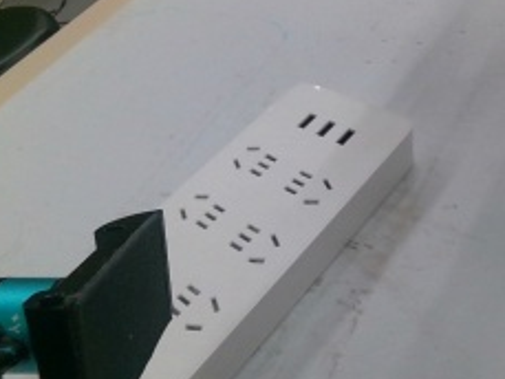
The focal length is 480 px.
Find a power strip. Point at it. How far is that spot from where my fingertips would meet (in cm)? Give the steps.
Where the fingertips would meet: pixel (343, 265), depth ~ 11.4 cm
Power strip: pixel (267, 212), depth ~ 24.6 cm
Ahead = object depth - fingertip depth = 24.6 - 11.4 = 13.2 cm
Right of the fingertips ~ -2.7 cm
Down from the fingertips ~ -1.8 cm
Distance = sqrt(ahead**2 + right**2 + down**2) = sqrt(13.2**2 + (-2.7)**2 + (-1.8)**2) = 13.6 cm
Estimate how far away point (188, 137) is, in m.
0.340
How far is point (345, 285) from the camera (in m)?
0.246
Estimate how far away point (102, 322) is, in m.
0.077
